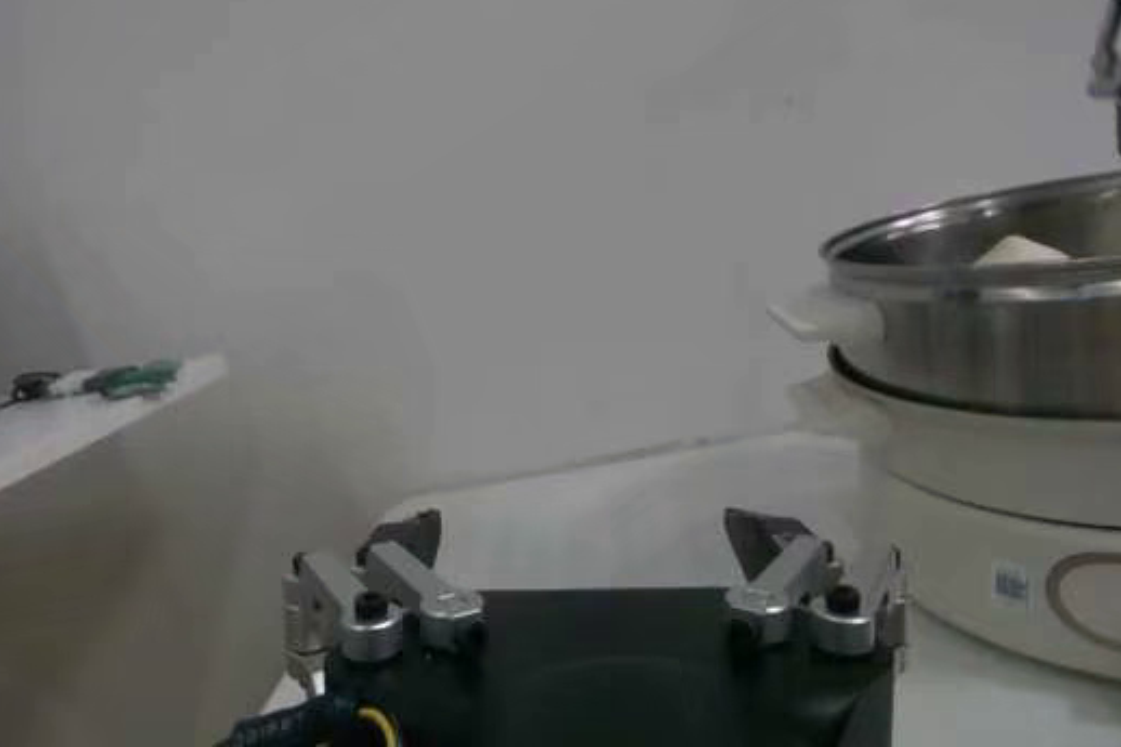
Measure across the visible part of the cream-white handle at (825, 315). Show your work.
True size ≈ 6.5 cm
Endpoints: (771, 315), (881, 315)
Apparent size = 881 − 771 = 110 px
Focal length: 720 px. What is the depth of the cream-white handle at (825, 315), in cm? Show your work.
Depth = focal length × true size / apparent size = 720 × 6.5 / 110 = 42.5 cm
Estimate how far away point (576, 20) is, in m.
0.674
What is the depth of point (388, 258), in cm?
74.8
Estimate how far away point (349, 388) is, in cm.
78.9
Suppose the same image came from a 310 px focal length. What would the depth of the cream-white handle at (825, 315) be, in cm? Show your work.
Depth = focal length × true size / apparent size = 310 × 6.5 / 110 = 18.3 cm
